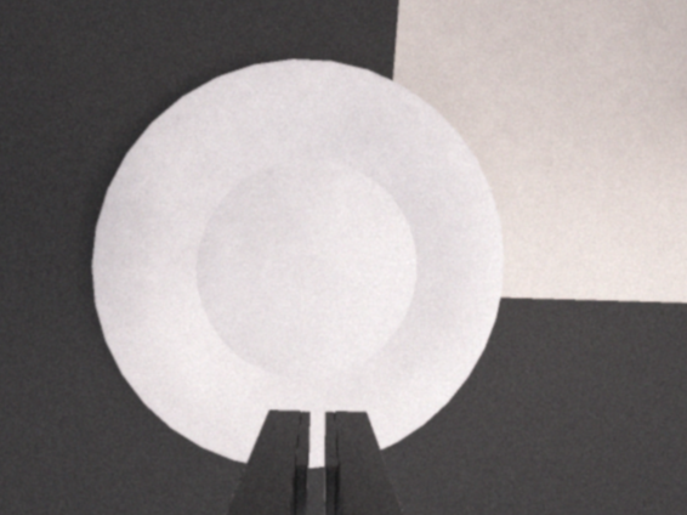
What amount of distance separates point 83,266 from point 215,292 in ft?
0.26

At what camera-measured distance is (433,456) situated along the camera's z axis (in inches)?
12.48

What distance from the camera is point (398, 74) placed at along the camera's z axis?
0.28 m

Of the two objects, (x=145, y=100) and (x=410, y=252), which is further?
(x=410, y=252)

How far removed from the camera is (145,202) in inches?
9.42

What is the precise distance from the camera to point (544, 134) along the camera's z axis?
303mm

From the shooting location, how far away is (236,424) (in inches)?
10.48

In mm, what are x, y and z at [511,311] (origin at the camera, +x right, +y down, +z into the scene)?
(123, 40, 315)

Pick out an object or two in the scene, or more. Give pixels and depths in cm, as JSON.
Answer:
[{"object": "plate", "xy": [297, 256], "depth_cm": 27.4}]

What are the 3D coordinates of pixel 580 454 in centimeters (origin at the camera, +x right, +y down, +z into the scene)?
(18.9, 15.8, 34.4)

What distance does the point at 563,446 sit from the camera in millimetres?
340

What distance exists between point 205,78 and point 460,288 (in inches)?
8.27

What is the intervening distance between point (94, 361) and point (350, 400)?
0.17 meters

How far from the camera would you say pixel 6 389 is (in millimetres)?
251

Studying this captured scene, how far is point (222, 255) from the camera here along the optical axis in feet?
0.86

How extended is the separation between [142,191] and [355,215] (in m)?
0.13
